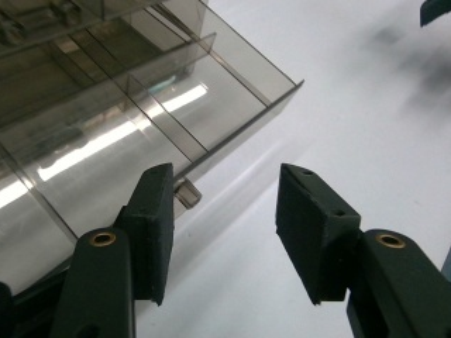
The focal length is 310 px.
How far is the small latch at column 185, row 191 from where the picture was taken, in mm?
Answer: 138 mm
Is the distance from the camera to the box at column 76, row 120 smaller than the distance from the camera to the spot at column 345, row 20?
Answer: yes
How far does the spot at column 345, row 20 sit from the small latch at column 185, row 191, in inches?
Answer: 13.6 in
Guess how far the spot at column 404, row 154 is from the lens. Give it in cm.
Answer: 27.0 cm
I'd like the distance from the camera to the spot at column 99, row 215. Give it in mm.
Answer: 169 mm
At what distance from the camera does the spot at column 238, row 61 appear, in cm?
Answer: 20.3 cm
